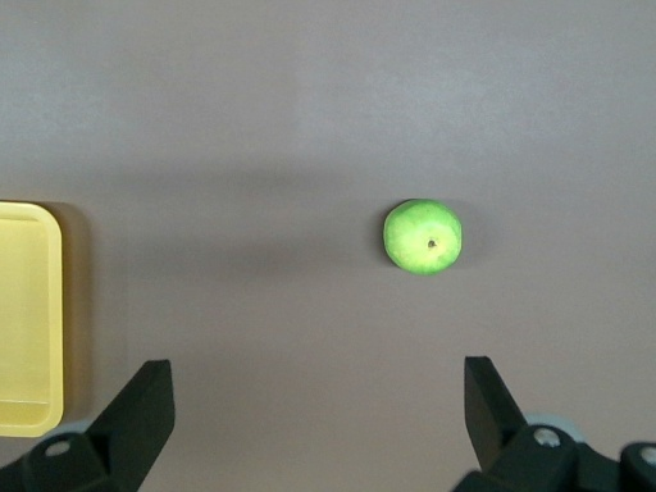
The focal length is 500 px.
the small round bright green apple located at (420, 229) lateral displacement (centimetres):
right: 8.1
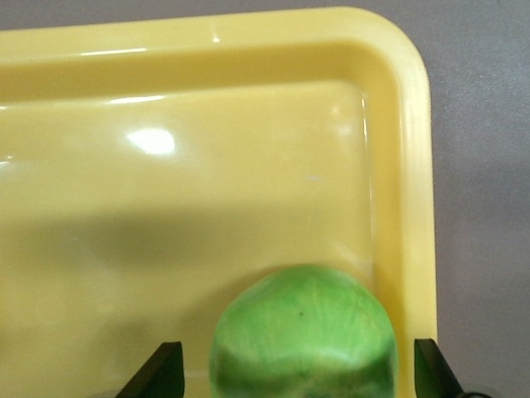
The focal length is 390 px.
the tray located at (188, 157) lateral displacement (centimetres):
left: 5.7
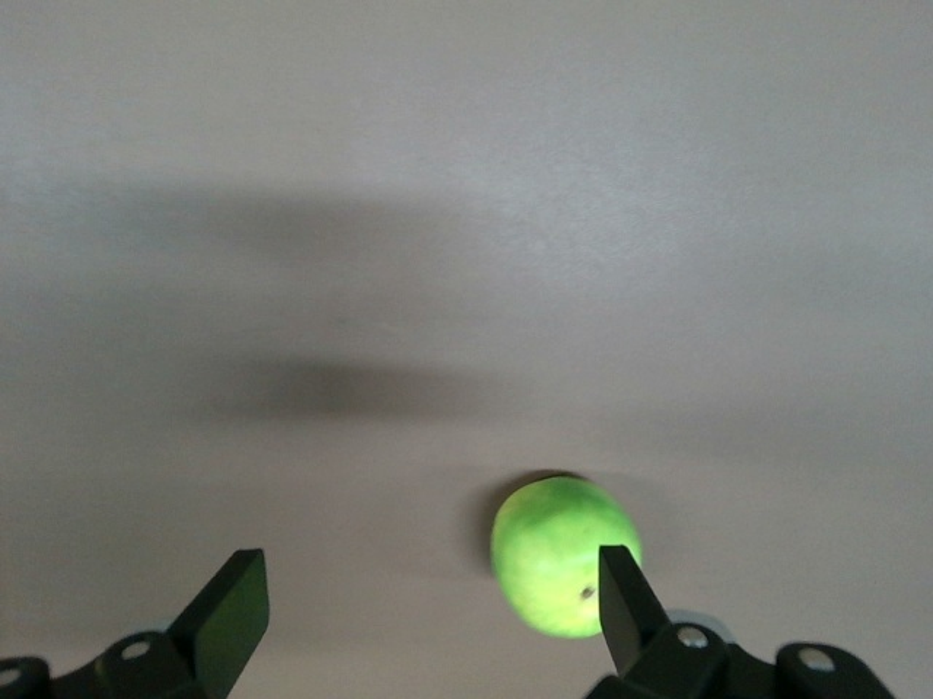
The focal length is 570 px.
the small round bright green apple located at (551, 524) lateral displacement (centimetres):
right: 5.4
